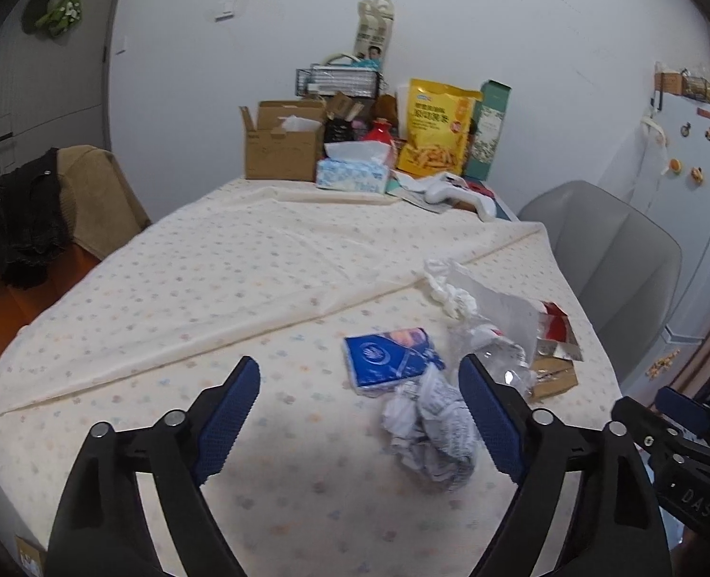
A straight line from the small brown carton at (550, 381) to the blue tissue packet at (386, 360) would be 143 millimetres long.
From the camera's viewpoint, the farther of the cardboard box at (282, 143) and the small brown carton at (550, 381) is the cardboard box.
The depth offset of the spot at pixel (512, 78) relative to the spot at pixel (396, 261) is 340 millimetres.
